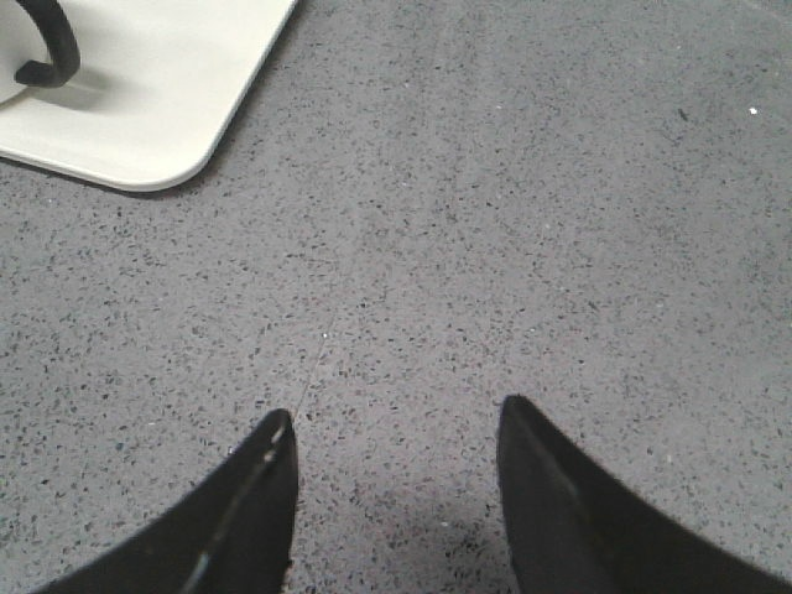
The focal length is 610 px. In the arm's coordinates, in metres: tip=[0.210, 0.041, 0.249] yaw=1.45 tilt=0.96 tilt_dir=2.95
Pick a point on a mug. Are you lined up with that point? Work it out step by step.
Mug: pixel (40, 19)
Spot straight below the gripper: (372, 577)
Error right in the image: about -0.160 m
Error up in the image: about 0.225 m
Image right, in the arm's axes = (cos(yaw), sin(yaw)) = (cos(1.45), sin(1.45)) = (0.121, 0.993)
Image up, in the arm's axes = (-sin(yaw), cos(yaw)) = (-0.993, 0.121)
Move = error right * image right + error up * image up = -0.160 * (0.121, 0.993) + 0.225 * (-0.993, 0.121) = (-0.243, -0.132) m
Target = tip + move = (0.210, 0.041) + (-0.243, -0.132) = (-0.033, -0.091) m
Distance to move = sqrt((-0.243)^2 + (-0.132)^2) = 0.277 m
Lined up (within 0.02 m)? 0.277 >= 0.02, so no
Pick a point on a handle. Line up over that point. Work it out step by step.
Handle: pixel (62, 64)
Spot straight below the gripper: (372, 577)
Error right in the image: about -0.158 m
Error up in the image: about 0.224 m
Image right, in the arm's axes = (cos(yaw), sin(yaw)) = (cos(1.45), sin(1.45)) = (0.121, 0.993)
Image up, in the arm's axes = (-sin(yaw), cos(yaw)) = (-0.993, 0.121)
Move = error right * image right + error up * image up = -0.158 * (0.121, 0.993) + 0.224 * (-0.993, 0.121) = (-0.242, -0.130) m
Target = tip + move = (0.210, 0.041) + (-0.242, -0.130) = (-0.032, -0.089) m
Distance to move = sqrt((-0.242)^2 + (-0.130)^2) = 0.275 m
Already lined up (within 0.02 m)? 0.275 >= 0.02, so no
